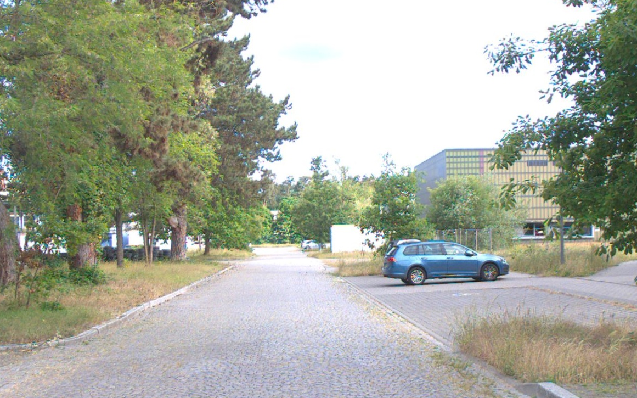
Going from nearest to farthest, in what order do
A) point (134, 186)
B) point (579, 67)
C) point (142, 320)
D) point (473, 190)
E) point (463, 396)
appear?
point (463, 396)
point (579, 67)
point (142, 320)
point (134, 186)
point (473, 190)

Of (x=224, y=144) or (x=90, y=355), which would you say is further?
(x=224, y=144)

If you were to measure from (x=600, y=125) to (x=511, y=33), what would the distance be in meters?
1.58

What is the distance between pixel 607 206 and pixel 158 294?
15.5 m

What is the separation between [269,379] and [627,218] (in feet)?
18.5

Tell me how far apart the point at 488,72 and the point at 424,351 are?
12.7 ft

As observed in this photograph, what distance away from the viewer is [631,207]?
37.9 ft

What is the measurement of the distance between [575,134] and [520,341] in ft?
8.33

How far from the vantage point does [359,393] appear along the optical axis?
8800 mm

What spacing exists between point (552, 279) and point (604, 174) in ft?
60.3

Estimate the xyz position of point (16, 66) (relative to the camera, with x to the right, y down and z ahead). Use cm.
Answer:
(-476, -199, 1392)

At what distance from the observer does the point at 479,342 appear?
41.2 ft

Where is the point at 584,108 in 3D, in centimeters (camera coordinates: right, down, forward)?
(322, -105, 1092)

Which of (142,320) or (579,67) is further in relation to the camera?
(142,320)

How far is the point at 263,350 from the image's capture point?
40.1 ft

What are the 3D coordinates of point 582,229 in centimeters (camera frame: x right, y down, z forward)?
(367, 40, 1241)

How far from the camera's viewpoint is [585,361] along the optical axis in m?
9.12

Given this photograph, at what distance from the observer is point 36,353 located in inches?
524

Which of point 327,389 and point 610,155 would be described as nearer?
point 327,389

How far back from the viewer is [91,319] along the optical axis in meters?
16.8

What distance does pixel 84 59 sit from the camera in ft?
47.3

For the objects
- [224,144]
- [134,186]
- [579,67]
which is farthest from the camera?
[224,144]

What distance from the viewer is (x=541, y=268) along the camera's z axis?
3491cm
